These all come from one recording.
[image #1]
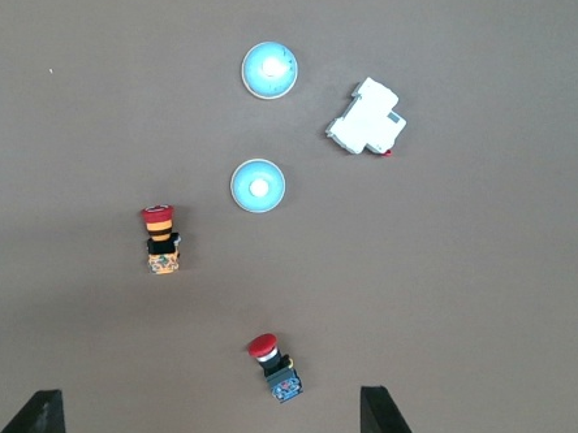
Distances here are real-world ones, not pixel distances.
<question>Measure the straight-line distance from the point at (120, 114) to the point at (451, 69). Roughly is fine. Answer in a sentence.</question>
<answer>The 3D distance between the point at (120, 114) and the point at (451, 69) comes to 15 in.</answer>
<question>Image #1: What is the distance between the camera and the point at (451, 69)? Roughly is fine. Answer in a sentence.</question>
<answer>From the lens, the point at (451, 69) is about 24 in away.</answer>
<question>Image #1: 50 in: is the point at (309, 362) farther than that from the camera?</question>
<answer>No.</answer>
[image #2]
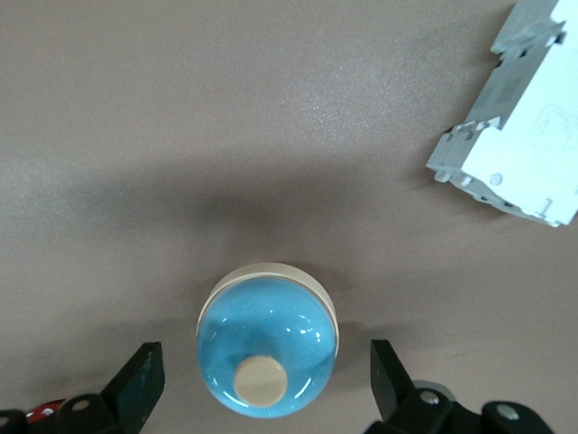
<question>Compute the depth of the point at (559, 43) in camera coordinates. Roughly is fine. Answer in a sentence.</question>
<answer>As far as I can tell, the point at (559, 43) is 4 in from the camera.</answer>
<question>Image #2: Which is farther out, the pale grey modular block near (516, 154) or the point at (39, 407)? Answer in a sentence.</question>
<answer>Of the pale grey modular block near (516, 154) and the point at (39, 407), the more remote from the camera is the point at (39, 407).</answer>
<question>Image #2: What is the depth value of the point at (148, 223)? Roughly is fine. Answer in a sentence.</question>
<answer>Seen from the camera, the point at (148, 223) lies at a depth of 6 in.</answer>
